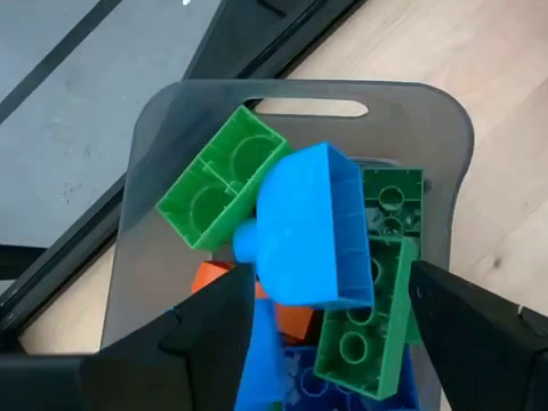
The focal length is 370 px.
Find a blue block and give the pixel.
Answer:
(309, 233)

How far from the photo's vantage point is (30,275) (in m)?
0.239

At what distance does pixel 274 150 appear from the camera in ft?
0.508

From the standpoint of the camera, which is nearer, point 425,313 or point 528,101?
point 425,313

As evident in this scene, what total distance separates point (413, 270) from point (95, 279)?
21.8cm

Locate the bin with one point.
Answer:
(144, 171)

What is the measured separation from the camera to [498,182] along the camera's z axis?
197 mm

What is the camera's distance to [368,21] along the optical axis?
229 mm

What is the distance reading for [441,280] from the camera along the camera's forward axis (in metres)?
0.087

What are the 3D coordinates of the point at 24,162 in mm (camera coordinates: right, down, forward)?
(-844, -145, 1295)

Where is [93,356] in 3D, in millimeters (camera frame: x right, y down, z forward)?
(-18, 15, 38)

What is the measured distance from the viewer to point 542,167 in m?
0.193

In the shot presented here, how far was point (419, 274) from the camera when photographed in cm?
9.7

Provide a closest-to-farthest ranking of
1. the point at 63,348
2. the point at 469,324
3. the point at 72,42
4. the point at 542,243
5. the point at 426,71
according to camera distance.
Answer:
the point at 469,324
the point at 542,243
the point at 426,71
the point at 63,348
the point at 72,42

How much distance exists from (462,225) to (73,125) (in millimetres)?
1344

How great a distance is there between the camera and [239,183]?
0.159 metres

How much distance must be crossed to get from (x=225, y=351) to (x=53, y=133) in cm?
143.8

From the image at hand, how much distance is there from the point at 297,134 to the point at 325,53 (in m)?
0.055

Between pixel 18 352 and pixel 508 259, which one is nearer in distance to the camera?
pixel 508 259
